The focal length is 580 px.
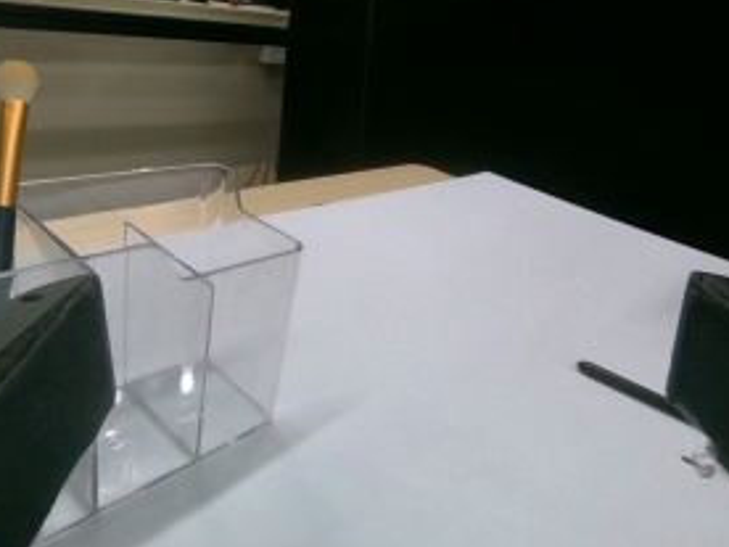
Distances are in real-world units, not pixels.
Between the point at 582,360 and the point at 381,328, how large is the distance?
124 mm

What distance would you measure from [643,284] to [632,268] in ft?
0.106

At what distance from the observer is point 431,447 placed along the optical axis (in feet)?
0.849

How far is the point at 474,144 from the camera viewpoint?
1501mm

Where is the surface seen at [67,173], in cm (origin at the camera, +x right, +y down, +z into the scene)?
(-79.7, -26.9, 148.2)

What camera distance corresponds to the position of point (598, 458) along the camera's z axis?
0.905 ft

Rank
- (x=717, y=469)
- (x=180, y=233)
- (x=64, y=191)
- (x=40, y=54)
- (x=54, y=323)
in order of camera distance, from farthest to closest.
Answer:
(x=40, y=54) > (x=717, y=469) > (x=180, y=233) > (x=64, y=191) > (x=54, y=323)

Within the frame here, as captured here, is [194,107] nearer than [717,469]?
No

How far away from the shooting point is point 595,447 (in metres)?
0.282

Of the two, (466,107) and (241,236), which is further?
(466,107)

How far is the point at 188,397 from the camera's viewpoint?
0.663ft

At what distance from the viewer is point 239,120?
1.875 metres

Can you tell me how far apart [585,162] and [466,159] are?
1.044ft

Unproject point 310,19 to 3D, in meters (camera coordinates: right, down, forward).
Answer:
(-0.135, -0.629, 1.391)

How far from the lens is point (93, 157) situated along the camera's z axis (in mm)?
1521

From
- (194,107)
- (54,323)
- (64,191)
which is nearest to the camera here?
(54,323)

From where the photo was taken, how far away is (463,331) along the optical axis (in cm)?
35.8

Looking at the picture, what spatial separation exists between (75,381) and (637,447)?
0.928ft

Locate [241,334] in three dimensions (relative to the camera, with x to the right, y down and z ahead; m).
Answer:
(-0.045, 0.022, 0.209)

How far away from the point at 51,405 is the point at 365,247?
379 mm

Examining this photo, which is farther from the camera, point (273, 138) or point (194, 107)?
point (273, 138)

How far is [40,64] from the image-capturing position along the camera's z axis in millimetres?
1309

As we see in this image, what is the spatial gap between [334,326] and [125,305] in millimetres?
177
